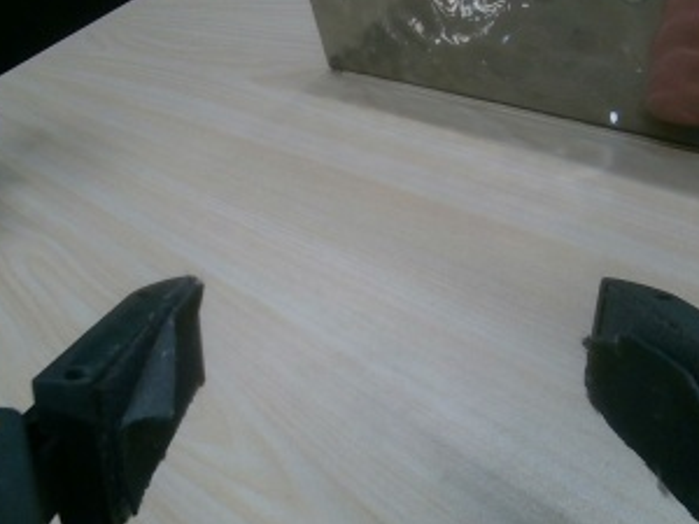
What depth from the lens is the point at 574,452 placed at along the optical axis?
14.0 centimetres

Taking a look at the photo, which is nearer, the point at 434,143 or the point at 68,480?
the point at 68,480

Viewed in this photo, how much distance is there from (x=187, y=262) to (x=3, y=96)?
32.8 cm

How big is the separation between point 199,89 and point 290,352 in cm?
23.6

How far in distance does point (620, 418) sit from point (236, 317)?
0.148m

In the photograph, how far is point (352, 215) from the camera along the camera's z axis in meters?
0.226

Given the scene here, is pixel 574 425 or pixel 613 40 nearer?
pixel 574 425

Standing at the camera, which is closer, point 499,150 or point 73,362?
point 73,362

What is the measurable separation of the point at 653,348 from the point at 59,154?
0.359 metres

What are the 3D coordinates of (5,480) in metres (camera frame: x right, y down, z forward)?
(-0.036, 0.023, 0.052)

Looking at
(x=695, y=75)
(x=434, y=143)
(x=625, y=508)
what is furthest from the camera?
(x=434, y=143)

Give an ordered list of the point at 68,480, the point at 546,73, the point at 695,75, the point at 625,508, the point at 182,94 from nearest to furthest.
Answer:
the point at 68,480 → the point at 625,508 → the point at 695,75 → the point at 546,73 → the point at 182,94

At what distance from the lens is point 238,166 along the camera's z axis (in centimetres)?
27.4

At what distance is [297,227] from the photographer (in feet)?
0.752

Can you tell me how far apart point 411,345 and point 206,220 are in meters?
0.127

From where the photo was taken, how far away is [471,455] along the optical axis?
0.480 ft

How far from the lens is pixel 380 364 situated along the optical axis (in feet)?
0.568

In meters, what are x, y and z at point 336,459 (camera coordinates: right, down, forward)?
(-0.004, 0.061, 0.155)

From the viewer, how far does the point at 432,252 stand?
201 millimetres

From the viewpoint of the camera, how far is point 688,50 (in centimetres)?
18.0

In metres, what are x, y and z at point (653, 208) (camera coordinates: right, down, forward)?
(0.114, -0.020, 0.191)

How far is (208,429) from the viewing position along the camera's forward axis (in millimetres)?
172

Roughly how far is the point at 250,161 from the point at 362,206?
8.0 cm
